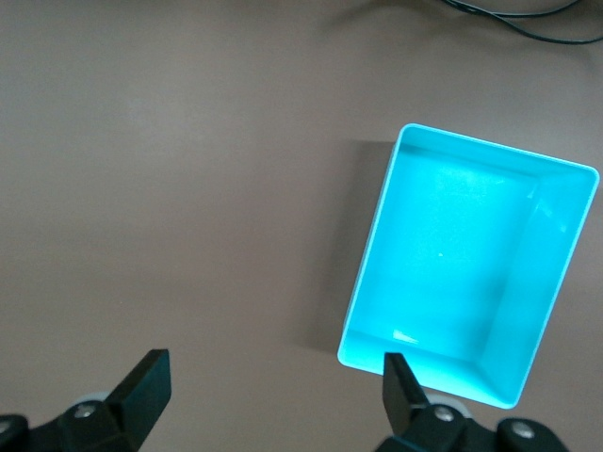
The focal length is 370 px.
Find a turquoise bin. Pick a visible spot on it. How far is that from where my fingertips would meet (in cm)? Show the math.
Where the fingertips would meet: at (279, 360), depth ≈ 16.4 cm
Turquoise bin: at (478, 221), depth ≈ 54.2 cm
Ahead = object depth − fingertip depth = 54.2 − 16.4 = 37.8 cm
Right of the fingertips ≈ 27.1 cm
Down from the fingertips ≈ -6.8 cm
Total distance = √(ahead² + right² + down²) = √(37.8² + 27.1² + (-6.8)²) = 47.0 cm
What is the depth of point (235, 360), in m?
0.602
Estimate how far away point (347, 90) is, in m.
0.534
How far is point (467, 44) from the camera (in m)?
0.513
